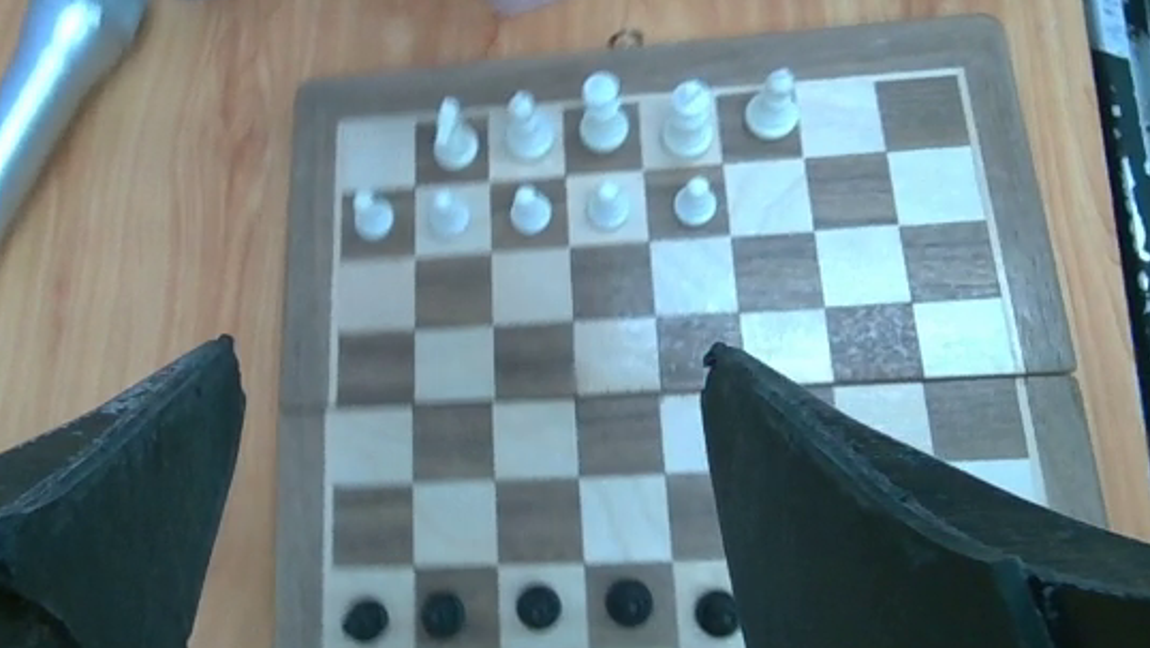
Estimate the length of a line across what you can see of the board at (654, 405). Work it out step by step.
True size ≈ 28.7 cm
Edge pixels: (280, 440), (1072, 368)
Apparent size = √((1072 - 280)² + (440 - 368)²) = 795 px
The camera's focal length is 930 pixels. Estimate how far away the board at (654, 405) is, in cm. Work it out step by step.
Depth = focal length · true size / apparent size = 930 · 28.7 / 795 = 33.6 cm
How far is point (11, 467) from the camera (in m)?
0.093
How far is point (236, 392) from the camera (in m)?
0.143
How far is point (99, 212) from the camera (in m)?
0.429
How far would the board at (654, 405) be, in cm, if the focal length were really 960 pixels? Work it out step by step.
Depth = focal length · true size / apparent size = 960 · 28.7 / 795 = 34.7 cm
